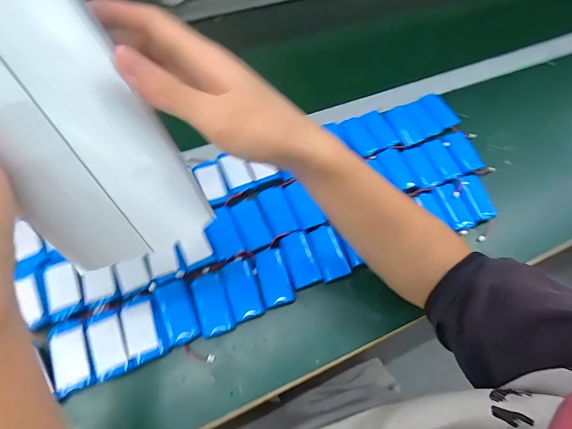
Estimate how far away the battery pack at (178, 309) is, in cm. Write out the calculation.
Opposite edges: (166, 282), (184, 344)
Real span ≈ 7.2 cm
Span in the image = √((184 − 166)² + (344 − 282)²) = 65 px
Focal length ≈ 330 px
Distance from the camera = focal length × real span ÷ span in the image = 330 × 7.2 ÷ 65 = 36.6 cm
